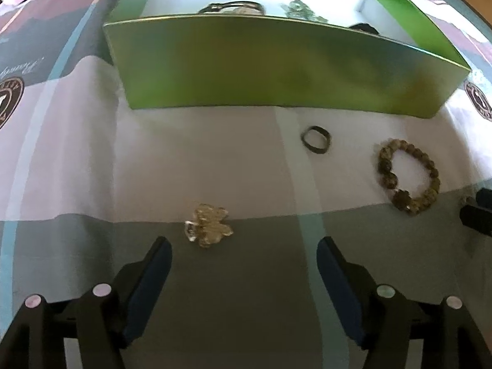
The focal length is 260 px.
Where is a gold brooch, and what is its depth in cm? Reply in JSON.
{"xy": [206, 229], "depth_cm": 12.5}
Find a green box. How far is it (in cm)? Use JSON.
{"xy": [172, 60], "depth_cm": 13.3}
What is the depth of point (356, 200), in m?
0.153
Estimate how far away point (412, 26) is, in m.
0.200
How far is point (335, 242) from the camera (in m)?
0.140
